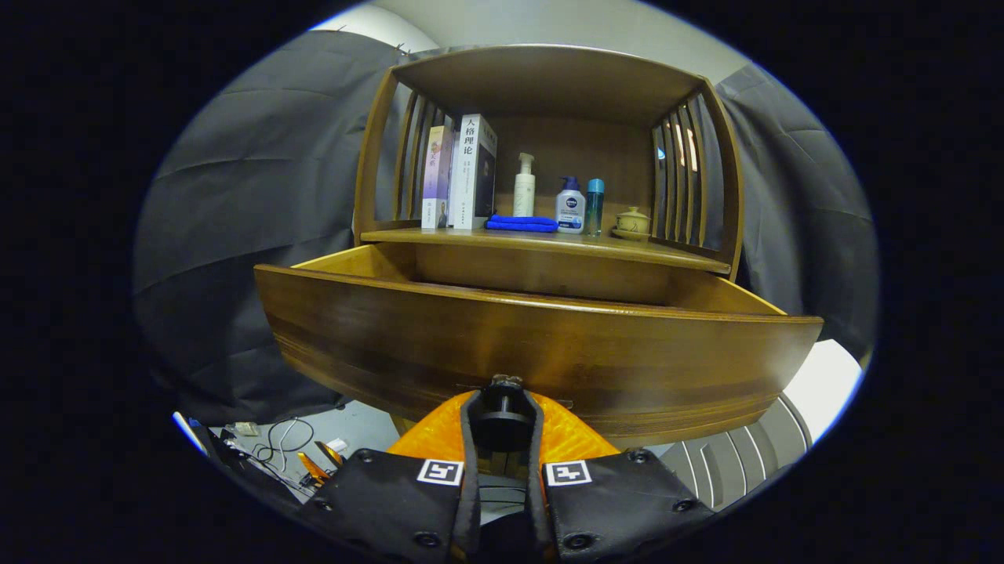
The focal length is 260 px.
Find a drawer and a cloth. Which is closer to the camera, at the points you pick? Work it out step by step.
Drawer: pixel (541, 352), depth ~ 13.6 cm
Cloth: pixel (522, 223), depth ~ 46.6 cm
Compare the depths: 13.6 < 46.6
Closer to the camera: drawer
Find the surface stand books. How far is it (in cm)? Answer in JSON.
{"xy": [460, 173], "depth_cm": 41.3}
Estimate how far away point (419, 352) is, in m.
0.152
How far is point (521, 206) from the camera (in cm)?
51.1
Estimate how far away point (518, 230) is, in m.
0.463
